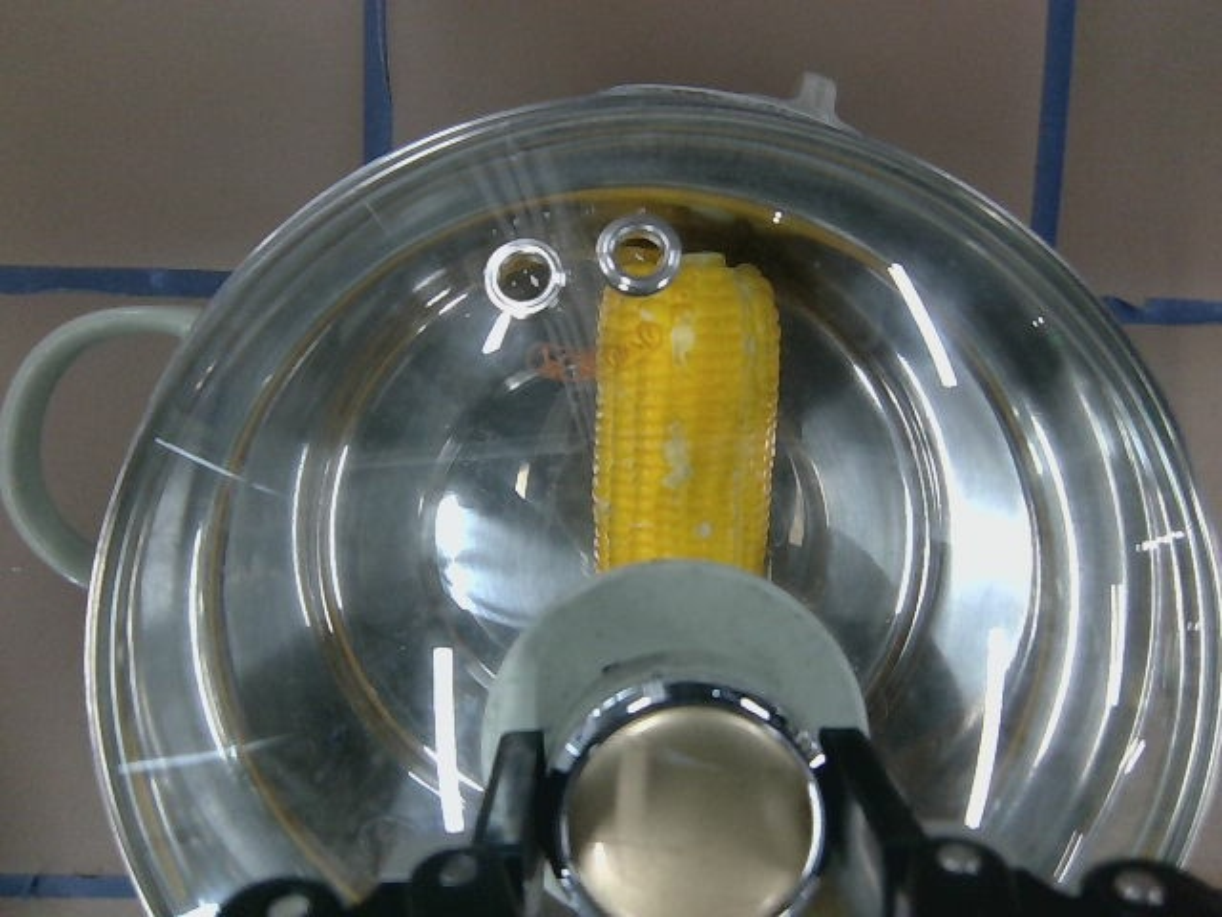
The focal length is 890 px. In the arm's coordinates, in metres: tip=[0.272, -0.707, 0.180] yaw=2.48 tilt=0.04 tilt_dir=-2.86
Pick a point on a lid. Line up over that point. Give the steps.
Lid: pixel (923, 434)
Going straight down, the gripper lands at: (680, 778)
Offset right in the image: about 0.081 m
Offset up in the image: about 0.054 m
Image right, in the arm's axes = (cos(yaw), sin(yaw)) = (cos(2.48), sin(2.48)) = (-0.789, 0.614)
Image up, in the arm's axes = (-sin(yaw), cos(yaw)) = (-0.614, -0.789)
Move = offset right * image right + offset up * image up = 0.081 * (-0.789, 0.614) + 0.054 * (-0.614, -0.789) = (-0.097, 0.007) m
New position = tip + move = (0.272, -0.707) + (-0.097, 0.007) = (0.175, -0.700) m
Distance to move = sqrt((-0.097)^2 + 0.007^2) = 0.097 m
Lined up before moving (within 0.02 m)? 0.097 >= 0.02, so no
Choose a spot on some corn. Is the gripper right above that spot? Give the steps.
Corn: pixel (690, 354)
Going straight down, the gripper lands at: (680, 778)
Offset right in the image: about 0.011 m
Offset up in the image: about 0.078 m
Image right, in the arm's axes = (cos(yaw), sin(yaw)) = (cos(2.48), sin(2.48)) = (-0.789, 0.614)
Image up, in the arm's axes = (-sin(yaw), cos(yaw)) = (-0.614, -0.789)
Move = offset right * image right + offset up * image up = 0.011 * (-0.789, 0.614) + 0.078 * (-0.614, -0.789) = (-0.057, -0.055) m
New position = tip + move = (0.272, -0.707) + (-0.057, -0.055) = (0.215, -0.762) m
Distance to move = sqrt((-0.057)^2 + (-0.055)^2) = 0.079 m
Lined up (within 0.02 m)? 0.079 >= 0.02, so no
